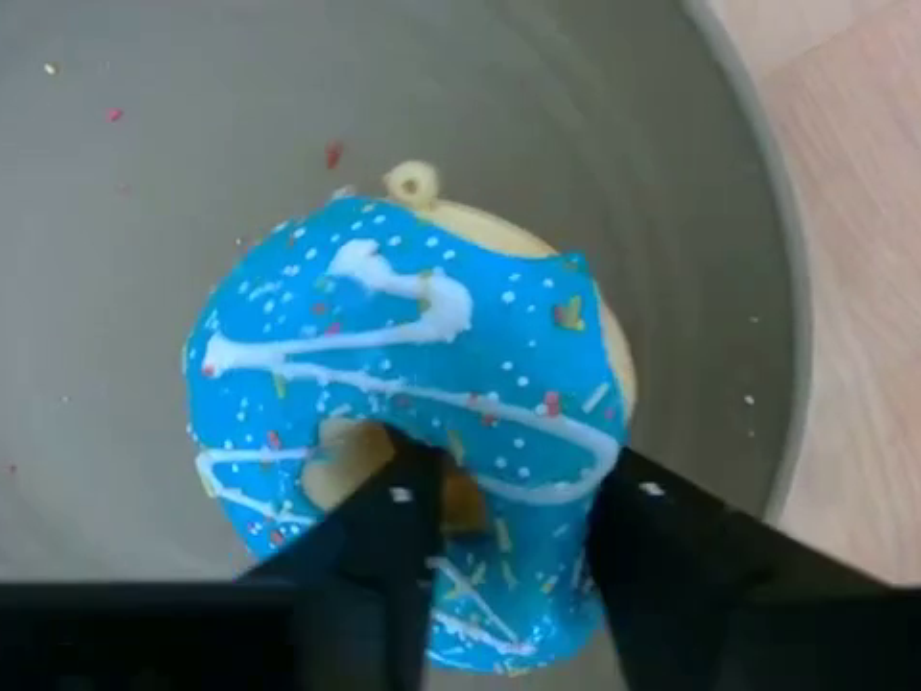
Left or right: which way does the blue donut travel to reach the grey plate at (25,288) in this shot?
Left
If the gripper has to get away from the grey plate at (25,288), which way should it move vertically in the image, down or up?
Down
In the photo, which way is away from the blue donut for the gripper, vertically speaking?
Down
